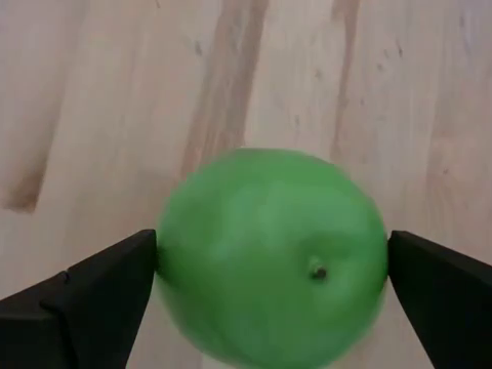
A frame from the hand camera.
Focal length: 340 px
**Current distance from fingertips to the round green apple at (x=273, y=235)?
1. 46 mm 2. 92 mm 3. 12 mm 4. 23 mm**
4

